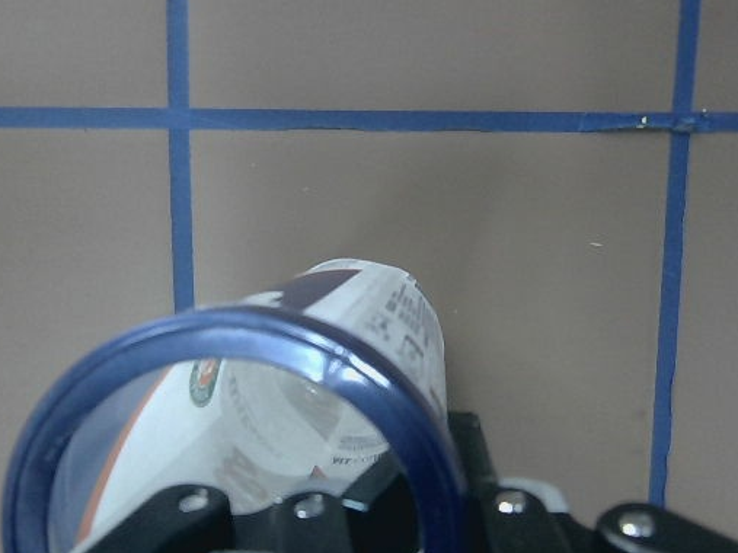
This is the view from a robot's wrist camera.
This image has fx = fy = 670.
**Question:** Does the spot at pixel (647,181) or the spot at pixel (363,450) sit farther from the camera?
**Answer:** Ranking the spot at pixel (647,181) and the spot at pixel (363,450) by depth, the farther comes out as the spot at pixel (647,181).

